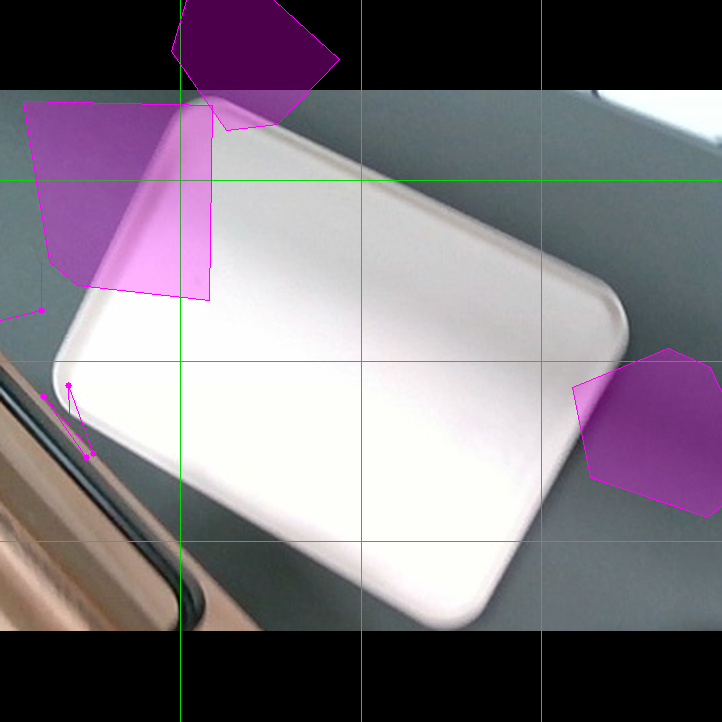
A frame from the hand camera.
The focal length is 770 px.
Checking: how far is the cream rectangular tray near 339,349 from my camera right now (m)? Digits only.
0.58
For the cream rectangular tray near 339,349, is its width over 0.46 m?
No
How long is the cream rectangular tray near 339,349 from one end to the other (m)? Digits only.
0.39
